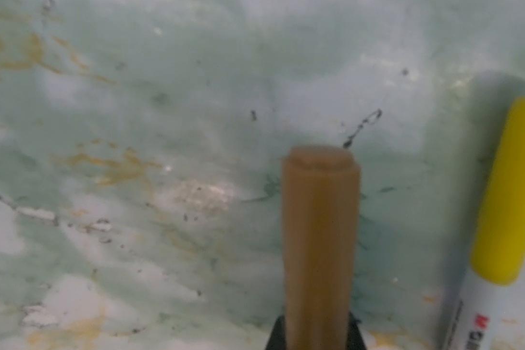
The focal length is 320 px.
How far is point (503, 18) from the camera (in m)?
0.07
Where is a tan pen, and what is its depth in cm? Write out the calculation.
Location: (316, 342)
Edge pixels: (285, 295), (350, 295)
Apparent size = 350 - 285 = 65 px
Real size: about 1.2 cm
Depth = focal length * real size / apparent size = 320 * 1.2 / 65 = 5.9 cm
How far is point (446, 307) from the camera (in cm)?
9.3
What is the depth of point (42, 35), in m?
0.07
